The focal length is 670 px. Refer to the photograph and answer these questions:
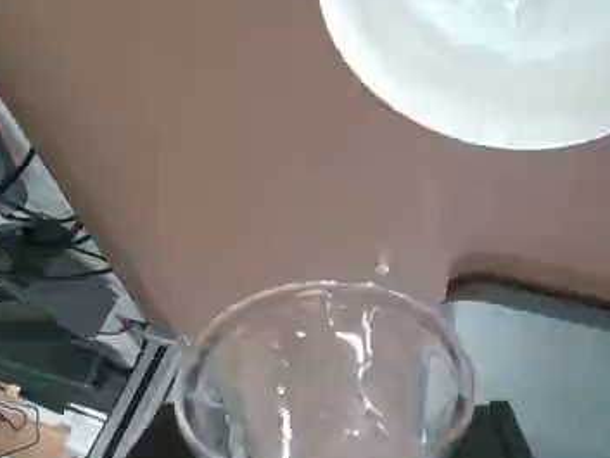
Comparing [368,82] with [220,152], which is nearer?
[368,82]

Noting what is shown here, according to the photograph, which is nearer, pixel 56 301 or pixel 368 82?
pixel 368 82

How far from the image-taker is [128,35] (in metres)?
0.346

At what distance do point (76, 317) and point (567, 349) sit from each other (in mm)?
467

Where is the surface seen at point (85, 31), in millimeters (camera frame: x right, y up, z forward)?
(-112, 102, 356)

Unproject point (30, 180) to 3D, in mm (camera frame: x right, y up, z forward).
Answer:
(-208, 37, 534)

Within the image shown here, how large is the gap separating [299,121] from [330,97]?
3.0 centimetres

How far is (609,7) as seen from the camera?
7.91 inches

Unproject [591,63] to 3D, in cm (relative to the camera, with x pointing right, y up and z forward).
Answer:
(9.7, 5.6, 21.5)

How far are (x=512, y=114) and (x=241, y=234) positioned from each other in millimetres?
275

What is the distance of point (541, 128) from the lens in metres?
0.234

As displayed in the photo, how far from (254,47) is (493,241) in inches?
6.75

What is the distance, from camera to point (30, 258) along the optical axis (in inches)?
24.67

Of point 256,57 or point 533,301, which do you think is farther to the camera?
point 533,301

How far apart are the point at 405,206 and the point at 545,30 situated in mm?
168

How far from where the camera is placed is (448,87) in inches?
9.59

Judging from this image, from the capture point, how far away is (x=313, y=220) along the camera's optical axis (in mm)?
430

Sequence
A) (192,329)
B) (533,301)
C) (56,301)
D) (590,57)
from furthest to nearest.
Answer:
(192,329)
(56,301)
(533,301)
(590,57)

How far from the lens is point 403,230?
403 mm

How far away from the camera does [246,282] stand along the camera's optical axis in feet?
1.801

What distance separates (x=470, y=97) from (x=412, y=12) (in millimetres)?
38

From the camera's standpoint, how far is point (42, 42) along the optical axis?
0.378 metres

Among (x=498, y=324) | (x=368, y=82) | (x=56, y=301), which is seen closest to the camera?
(x=368, y=82)
